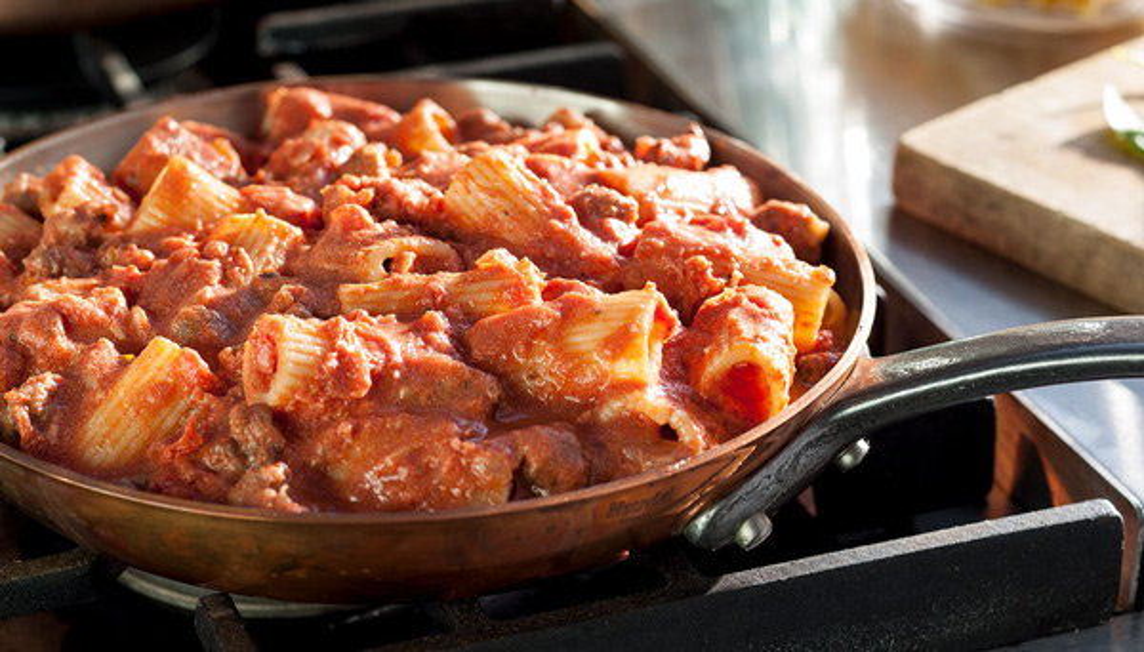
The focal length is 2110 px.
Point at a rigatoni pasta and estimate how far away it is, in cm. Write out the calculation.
Pixel: (143, 407)
Edge pixels: (84, 468), (195, 353)
Span in the image = sqrt((195 - 84)^2 + (468 - 353)^2) = 160 px
Physical span: about 4.4 cm
Distance = focal length * physical span / span in the image = 2110 * 4.4 / 160 = 58.0 cm
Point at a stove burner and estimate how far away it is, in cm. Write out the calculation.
Pixel: (239, 601)
Edge pixels: (119, 582), (359, 607)
Span in the image = sqrt((359 - 119)^2 + (607 - 582)^2) = 241 px
Physical span: about 7.5 cm
Distance = focal length * physical span / span in the image = 2110 * 7.5 / 241 = 65.7 cm
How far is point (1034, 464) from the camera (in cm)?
70.1
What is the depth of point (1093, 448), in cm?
69.2
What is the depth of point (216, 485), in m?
0.567
